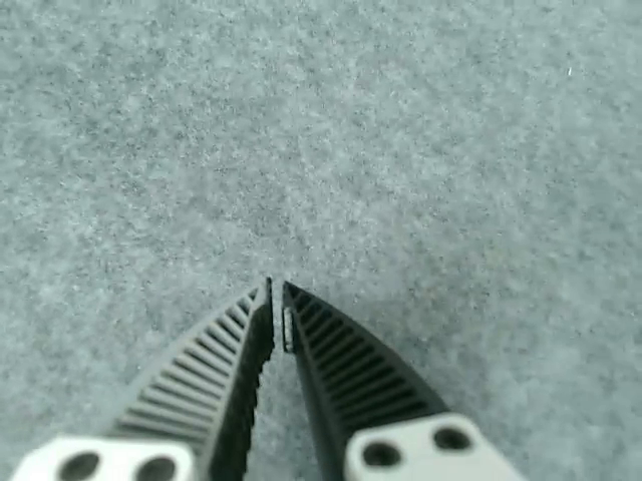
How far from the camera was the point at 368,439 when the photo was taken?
0.073 metres

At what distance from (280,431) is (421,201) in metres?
0.114

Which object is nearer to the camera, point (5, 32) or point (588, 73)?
point (5, 32)

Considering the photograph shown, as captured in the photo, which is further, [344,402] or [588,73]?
[588,73]

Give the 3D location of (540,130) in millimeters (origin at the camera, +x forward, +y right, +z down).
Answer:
(234, 113, -57)

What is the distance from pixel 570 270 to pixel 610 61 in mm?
138

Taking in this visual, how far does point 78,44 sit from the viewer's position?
193mm

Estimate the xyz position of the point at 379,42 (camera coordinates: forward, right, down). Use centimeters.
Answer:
(22.8, 3.0, -10.0)

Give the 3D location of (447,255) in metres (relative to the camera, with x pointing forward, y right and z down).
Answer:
(0.200, 0.057, 0.006)

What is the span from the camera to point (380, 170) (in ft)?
0.674

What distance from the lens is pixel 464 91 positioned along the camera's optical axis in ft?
0.756

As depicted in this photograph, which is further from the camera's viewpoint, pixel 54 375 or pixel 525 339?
pixel 525 339

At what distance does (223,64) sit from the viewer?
0.203 metres

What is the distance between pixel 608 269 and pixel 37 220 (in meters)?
0.247

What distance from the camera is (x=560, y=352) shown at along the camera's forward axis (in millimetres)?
197

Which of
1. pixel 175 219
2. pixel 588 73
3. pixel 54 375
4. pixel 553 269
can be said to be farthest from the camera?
pixel 588 73

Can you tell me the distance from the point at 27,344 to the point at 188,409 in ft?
0.338

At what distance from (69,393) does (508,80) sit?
0.800 ft

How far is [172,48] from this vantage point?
0.201 metres

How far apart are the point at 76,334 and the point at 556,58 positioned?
0.271 metres

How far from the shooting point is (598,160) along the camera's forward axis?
236 millimetres

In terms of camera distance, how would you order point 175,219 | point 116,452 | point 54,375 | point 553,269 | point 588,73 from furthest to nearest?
point 588,73
point 553,269
point 175,219
point 54,375
point 116,452

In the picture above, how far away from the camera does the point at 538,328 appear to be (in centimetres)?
19.9
